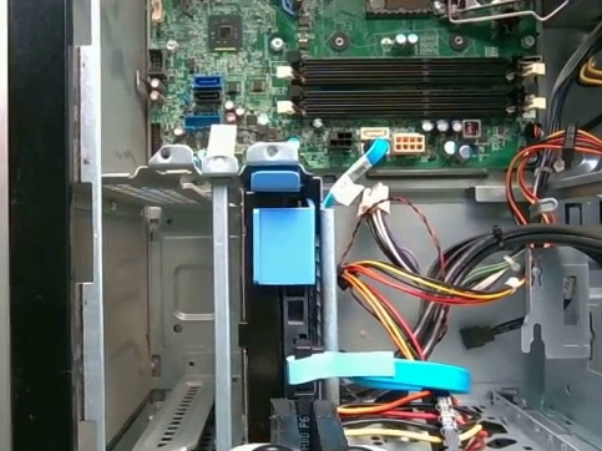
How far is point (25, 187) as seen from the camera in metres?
0.146

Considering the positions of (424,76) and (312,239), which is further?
(424,76)

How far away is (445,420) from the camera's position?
6.30 inches

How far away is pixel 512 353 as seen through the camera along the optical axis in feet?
1.075

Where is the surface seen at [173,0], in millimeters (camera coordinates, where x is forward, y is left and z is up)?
(307, 80, 142)

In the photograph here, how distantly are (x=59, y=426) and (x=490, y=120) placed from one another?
287mm

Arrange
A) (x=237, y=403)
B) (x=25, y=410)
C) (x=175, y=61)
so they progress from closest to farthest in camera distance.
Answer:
(x=25, y=410) < (x=237, y=403) < (x=175, y=61)

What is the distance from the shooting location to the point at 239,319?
0.173m

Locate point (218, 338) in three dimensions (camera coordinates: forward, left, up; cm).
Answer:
(16.8, 2.8, -3.9)

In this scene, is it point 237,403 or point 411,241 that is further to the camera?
point 411,241

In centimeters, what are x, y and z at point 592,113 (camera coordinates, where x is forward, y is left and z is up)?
(32.7, -18.8, 7.2)

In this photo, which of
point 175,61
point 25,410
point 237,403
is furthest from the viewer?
point 175,61

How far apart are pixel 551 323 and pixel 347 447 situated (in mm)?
195

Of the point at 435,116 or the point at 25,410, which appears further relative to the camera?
the point at 435,116

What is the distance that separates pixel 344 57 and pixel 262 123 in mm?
66

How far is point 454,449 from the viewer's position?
0.153 metres

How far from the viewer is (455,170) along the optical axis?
31.9 cm

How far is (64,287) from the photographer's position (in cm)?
14.7

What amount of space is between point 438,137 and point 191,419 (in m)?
0.217

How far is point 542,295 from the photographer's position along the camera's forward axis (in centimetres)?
27.1

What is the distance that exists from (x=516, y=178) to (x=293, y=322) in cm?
20.5

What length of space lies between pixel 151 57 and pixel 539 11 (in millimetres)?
237

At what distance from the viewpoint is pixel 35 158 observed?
0.147 meters
